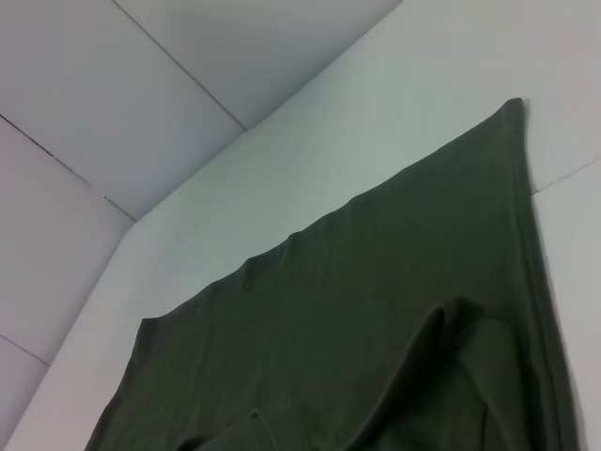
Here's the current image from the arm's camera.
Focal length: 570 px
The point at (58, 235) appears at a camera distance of 112.5 cm.
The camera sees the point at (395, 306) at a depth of 39.0 cm.
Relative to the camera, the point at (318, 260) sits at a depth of 51.6 cm.
